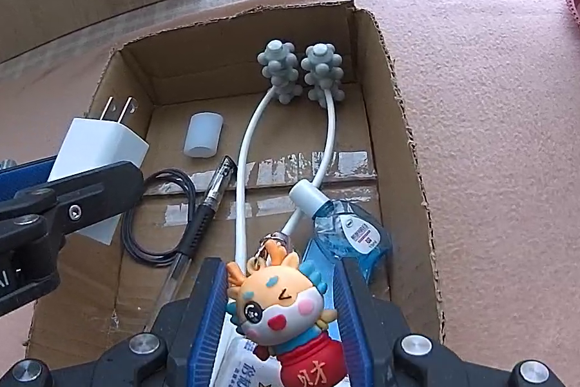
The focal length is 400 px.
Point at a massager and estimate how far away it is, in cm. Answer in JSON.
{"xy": [316, 84], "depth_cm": 23.8}
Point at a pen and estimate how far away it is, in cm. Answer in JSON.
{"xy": [200, 222], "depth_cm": 21.7}
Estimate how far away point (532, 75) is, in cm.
24.7
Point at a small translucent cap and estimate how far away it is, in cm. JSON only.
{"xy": [205, 135], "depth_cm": 24.5}
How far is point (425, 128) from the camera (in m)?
0.24
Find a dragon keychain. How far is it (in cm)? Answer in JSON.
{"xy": [282, 316], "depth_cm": 10.5}
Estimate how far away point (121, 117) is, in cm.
24.3
